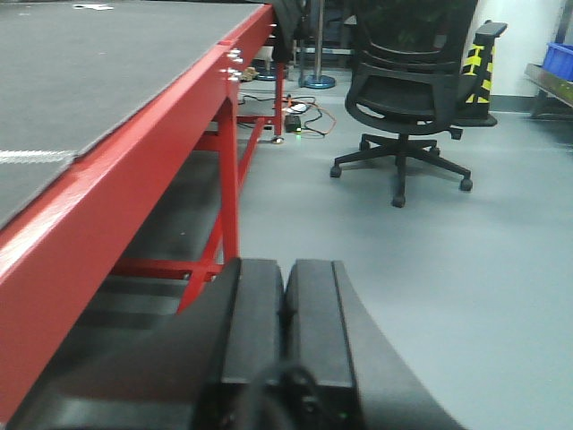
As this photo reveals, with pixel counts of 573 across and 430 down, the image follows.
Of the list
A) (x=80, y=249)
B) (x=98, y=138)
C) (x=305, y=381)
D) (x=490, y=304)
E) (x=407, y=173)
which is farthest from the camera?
(x=407, y=173)

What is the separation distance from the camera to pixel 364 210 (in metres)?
1.927

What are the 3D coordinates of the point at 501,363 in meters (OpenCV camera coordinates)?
(0.616, 0.459, 1.216)

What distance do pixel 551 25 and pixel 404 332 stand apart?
2.556 meters

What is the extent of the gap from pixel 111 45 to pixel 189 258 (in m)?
0.827

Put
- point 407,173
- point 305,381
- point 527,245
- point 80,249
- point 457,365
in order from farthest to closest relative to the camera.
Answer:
point 407,173 → point 527,245 → point 457,365 → point 80,249 → point 305,381

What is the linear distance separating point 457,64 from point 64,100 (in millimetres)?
1576

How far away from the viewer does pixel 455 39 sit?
1.720 m

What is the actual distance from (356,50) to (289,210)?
0.775 meters

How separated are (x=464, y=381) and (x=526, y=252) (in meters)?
0.734

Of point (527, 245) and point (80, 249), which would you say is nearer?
point (80, 249)

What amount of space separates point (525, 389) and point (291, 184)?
4.215ft

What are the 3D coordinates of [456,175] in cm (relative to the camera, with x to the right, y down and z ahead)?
(91.7, -10.2, 226.3)

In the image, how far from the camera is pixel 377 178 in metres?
2.218

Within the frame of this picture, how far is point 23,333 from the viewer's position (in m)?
0.294

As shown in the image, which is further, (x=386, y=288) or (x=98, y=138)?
(x=386, y=288)

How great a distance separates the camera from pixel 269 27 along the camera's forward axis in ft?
5.619

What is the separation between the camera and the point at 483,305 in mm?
1417

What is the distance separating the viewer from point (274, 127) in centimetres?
260.1

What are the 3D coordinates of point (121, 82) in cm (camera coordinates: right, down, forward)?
(-25.0, -18.2, 72.0)

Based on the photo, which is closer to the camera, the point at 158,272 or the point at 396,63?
the point at 158,272

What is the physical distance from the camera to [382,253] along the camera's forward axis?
1.652 metres

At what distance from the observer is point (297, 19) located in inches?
80.73
